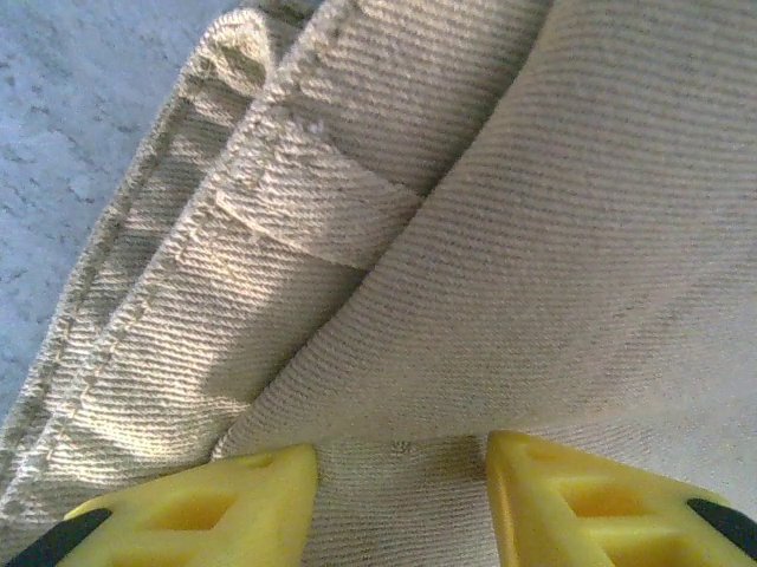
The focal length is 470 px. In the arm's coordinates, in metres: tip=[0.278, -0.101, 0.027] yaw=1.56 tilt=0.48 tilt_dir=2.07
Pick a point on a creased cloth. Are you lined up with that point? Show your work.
Creased cloth: pixel (400, 235)
Where the gripper would land: (390, 458)
Error right in the image: about -0.003 m
Error up in the image: about 0.046 m
Image right, in the arm's axes = (cos(yaw), sin(yaw)) = (cos(1.56), sin(1.56)) = (0.011, 1.000)
Image up, in the arm's axes = (-sin(yaw), cos(yaw)) = (-1.000, 0.011)
Move = error right * image right + error up * image up = -0.003 * (0.011, 1.000) + 0.046 * (-1.000, 0.011) = (-0.046, -0.002) m
Goal = tip + move = (0.278, -0.101) + (-0.046, -0.002) = (0.232, -0.103) m
Length of the move = sqrt((-0.046)^2 + (-0.002)^2) = 0.046 m
Lined up (within 0.02 m)? 0.046 >= 0.02, so no
